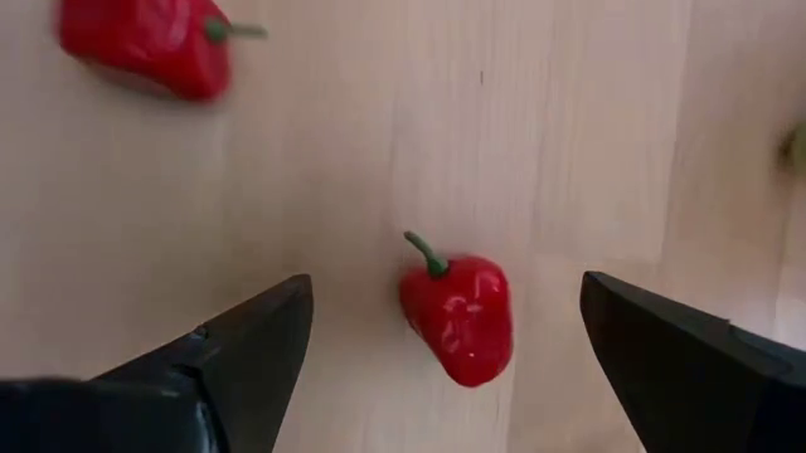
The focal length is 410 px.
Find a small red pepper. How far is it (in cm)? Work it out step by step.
Position in the image: (460, 313)
Edge pixels: (455, 257), (455, 380)
Apparent size = 380 - 257 = 123 px
Real size: about 3.2 cm
Depth = focal length * real size / apparent size = 410 * 3.2 / 123 = 10.7 cm
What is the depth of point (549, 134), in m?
0.13
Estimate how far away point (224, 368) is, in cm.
6.7
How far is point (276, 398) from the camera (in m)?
0.09
